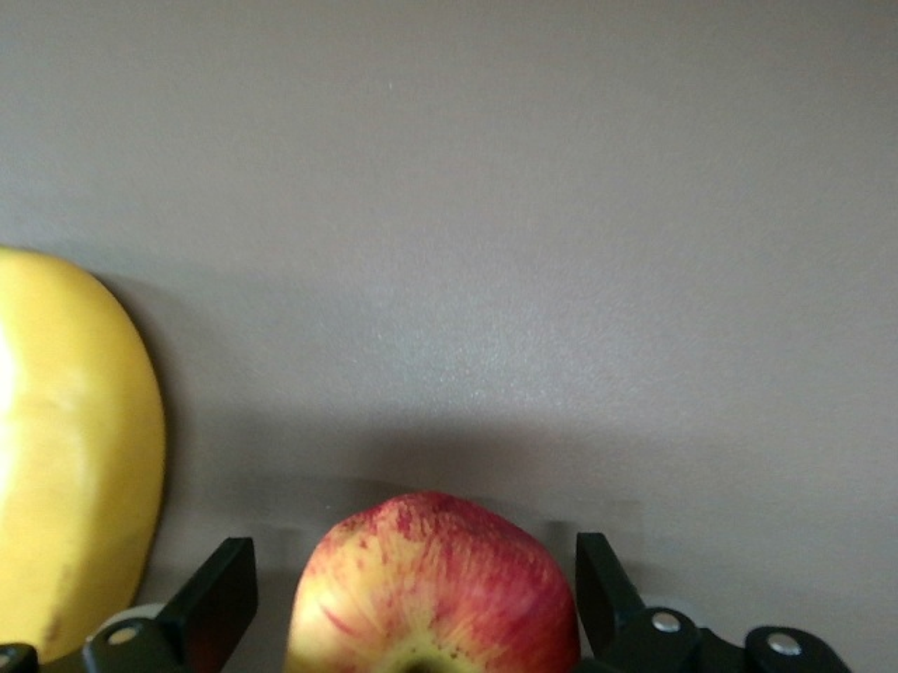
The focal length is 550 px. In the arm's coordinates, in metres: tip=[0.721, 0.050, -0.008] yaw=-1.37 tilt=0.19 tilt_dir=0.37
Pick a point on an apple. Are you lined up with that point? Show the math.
Apple: pixel (437, 596)
Going straight down, the gripper lands at: (419, 548)
Offset right in the picture ≈ 0.009 m
Offset up in the picture ≈ 0.005 m, ignoring height (the point only appears below the landing spot because of the viewpoint)
Picture right, in the arm's axes = (cos(yaw), sin(yaw)) = (cos(-1.37), sin(-1.37)) = (0.199, -0.980)
Picture up, in the arm's axes = (-sin(yaw), cos(yaw)) = (0.980, 0.199)
Move = offset right × picture right + offset up × picture up = 0.009 × (0.199, -0.980) + 0.005 × (0.980, 0.199) = (0.007, -0.008) m
New position = tip + move = (0.721, 0.050) + (0.007, -0.008) = (0.728, 0.042) m
Length of the move = √(0.007² + (-0.008)²) = 0.011 m
Lined up (within 0.02 m)? 0.011 < 0.02, so yes
